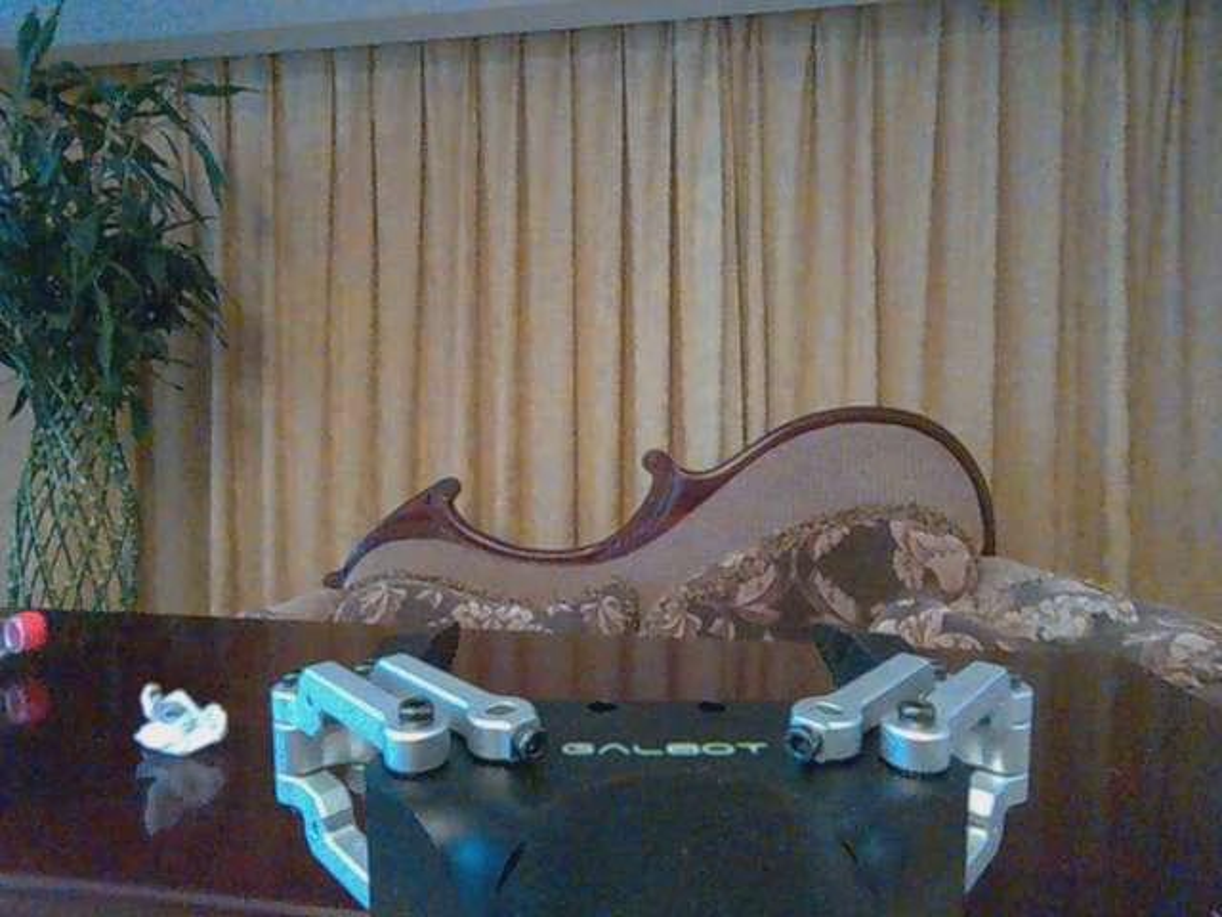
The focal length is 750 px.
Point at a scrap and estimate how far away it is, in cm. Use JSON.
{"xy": [182, 719], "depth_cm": 46.0}
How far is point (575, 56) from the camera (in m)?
2.449
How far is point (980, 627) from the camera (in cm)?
115.3
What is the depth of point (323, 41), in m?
2.476
